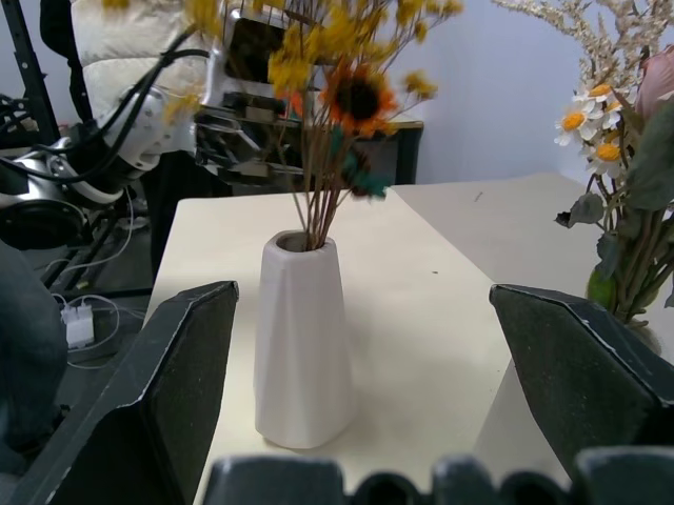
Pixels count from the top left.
**Question:** In this picture, how far from the camera is the faceted vase at x=302, y=337? Round it.
**Answer:** 26 centimetres

**Question:** Is the distance from the camera to pixel x=631, y=290 greater than the distance to pixel x=351, y=450? Return a boolean.
**Answer:** False

**Question:** Between pixel x=177, y=284 and pixel x=359, y=87, what's closest to the camera?
**Answer:** Pixel x=359, y=87

**Question:** Pixel x=590, y=119 is how far from the camera? Round it.
**Answer:** 18 centimetres

**Question:** Under 60 centimetres from the camera, pixel x=311, y=390? Return a boolean.
**Answer:** True

**Question:** Estimate the camera's range to pixel x=50, y=227. Round it.
**Answer:** 37 centimetres

